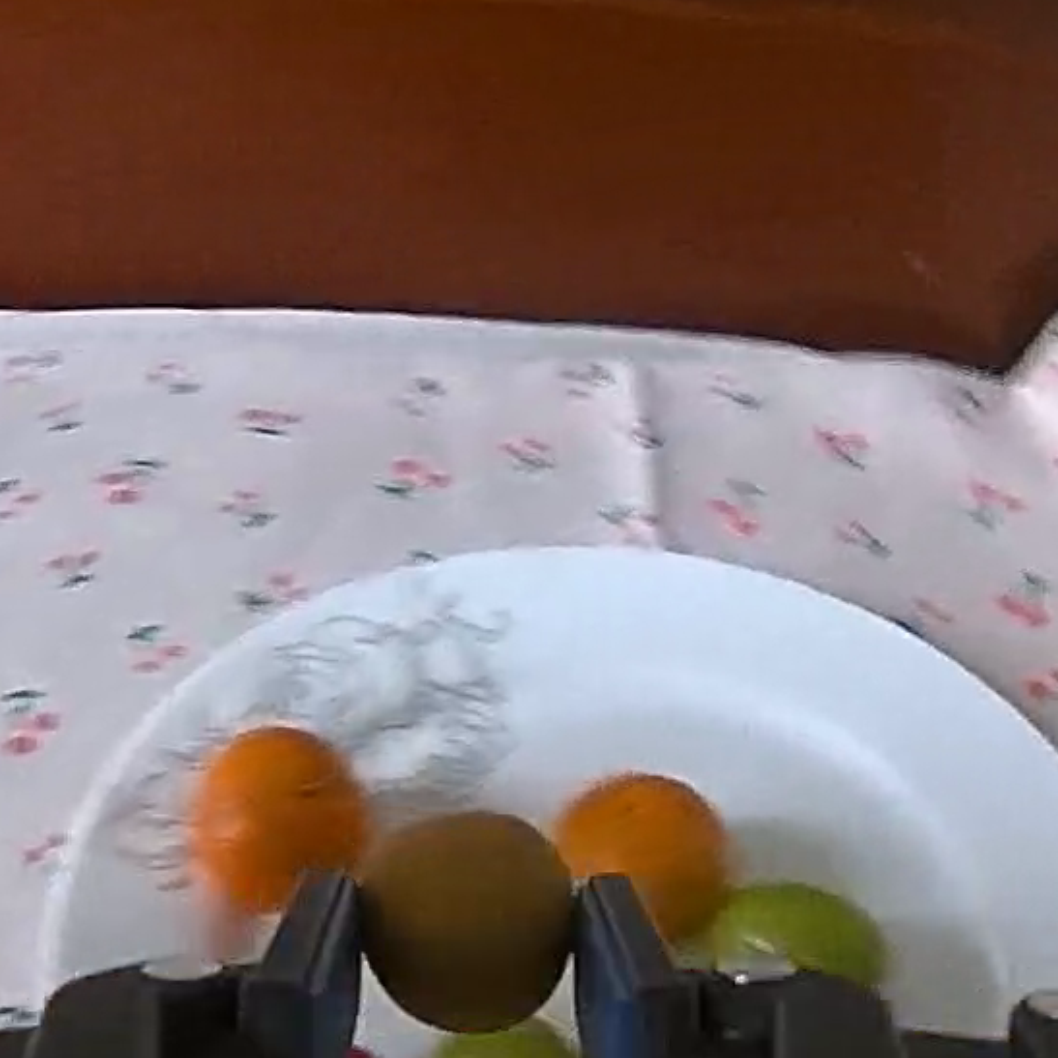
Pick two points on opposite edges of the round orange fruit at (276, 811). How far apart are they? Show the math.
Real size ≈ 3.4 cm
Edge pixels: (191, 861), (350, 769)
Apparent size = √((350 - 191)² + (861 - 769)²) = 184 px
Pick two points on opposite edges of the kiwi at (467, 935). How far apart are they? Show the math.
Real size ≈ 2.2 cm
Edge pixels: (467, 813), (467, 1031)
Apparent size = 1031 - 813 = 218 px
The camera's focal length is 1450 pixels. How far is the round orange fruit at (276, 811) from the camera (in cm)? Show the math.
Depth = focal length × real size / apparent size = 1450 × 3.4 / 184 = 26.8 cm
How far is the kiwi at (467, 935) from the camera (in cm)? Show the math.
Depth = focal length × real size / apparent size = 1450 × 2.2 / 218 = 14.6 cm
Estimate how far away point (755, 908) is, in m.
0.240
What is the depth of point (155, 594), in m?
0.335
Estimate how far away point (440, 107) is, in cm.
37.1
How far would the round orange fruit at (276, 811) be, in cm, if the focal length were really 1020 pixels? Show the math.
Depth = focal length × real size / apparent size = 1020 × 3.4 / 184 = 18.8 cm
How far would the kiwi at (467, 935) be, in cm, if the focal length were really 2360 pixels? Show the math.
Depth = focal length × real size / apparent size = 2360 × 2.2 / 218 = 23.8 cm
